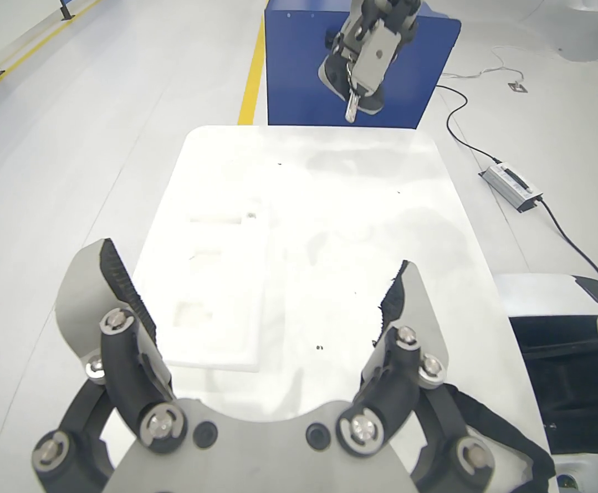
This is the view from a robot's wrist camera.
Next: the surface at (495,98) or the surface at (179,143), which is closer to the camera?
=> the surface at (179,143)
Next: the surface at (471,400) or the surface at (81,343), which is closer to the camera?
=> the surface at (81,343)
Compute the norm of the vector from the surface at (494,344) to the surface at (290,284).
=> roughly 12.1 inches
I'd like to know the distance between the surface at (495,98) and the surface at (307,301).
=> roughly 93.9 inches
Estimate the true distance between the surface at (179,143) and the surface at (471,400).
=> roughly 67.5 inches
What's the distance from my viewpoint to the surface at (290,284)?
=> roughly 17.0 inches
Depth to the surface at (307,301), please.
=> roughly 16.4 inches
